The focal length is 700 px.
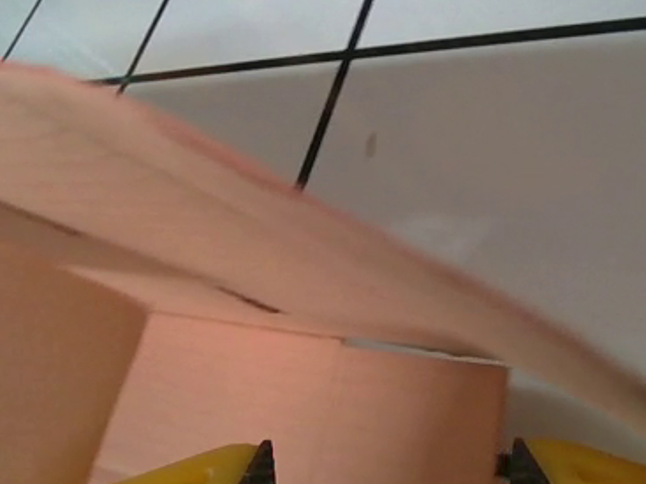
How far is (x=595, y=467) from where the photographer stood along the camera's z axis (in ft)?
0.257

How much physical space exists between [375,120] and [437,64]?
0.022 meters

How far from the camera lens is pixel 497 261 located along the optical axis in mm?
142

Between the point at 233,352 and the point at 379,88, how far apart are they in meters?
0.078

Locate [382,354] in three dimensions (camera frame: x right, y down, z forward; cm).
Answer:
(1.2, 2.3, 14.4)

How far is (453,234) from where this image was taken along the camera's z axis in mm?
151

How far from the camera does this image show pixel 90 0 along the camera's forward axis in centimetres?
30.6

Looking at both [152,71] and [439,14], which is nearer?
[439,14]

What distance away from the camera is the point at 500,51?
168mm

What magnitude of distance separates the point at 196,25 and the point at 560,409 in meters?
0.188

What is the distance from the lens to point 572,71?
154 millimetres

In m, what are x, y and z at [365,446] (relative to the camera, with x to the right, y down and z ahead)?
(0.008, 0.040, 0.138)

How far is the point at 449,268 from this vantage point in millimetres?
142

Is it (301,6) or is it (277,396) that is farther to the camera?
(301,6)

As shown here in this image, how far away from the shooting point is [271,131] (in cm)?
20.0

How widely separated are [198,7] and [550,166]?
15.9cm

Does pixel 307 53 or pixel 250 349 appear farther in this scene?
pixel 307 53

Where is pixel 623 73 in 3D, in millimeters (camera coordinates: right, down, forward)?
(66, -37, 146)

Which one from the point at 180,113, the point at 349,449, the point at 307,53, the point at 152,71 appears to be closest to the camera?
the point at 349,449

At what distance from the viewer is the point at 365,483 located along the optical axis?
135mm

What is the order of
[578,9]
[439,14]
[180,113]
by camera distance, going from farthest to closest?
[180,113] > [439,14] > [578,9]

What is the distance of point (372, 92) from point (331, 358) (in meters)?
0.075
